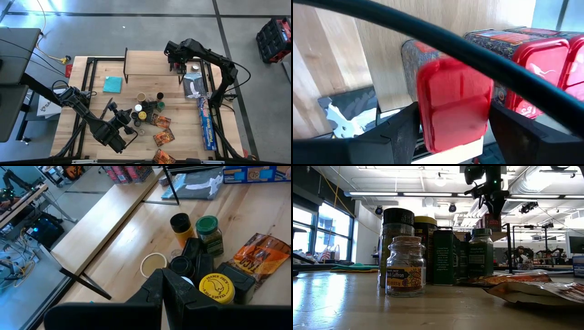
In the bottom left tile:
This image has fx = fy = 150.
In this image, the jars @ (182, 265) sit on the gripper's right.
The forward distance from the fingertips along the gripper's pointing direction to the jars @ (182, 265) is fifteen centimetres.
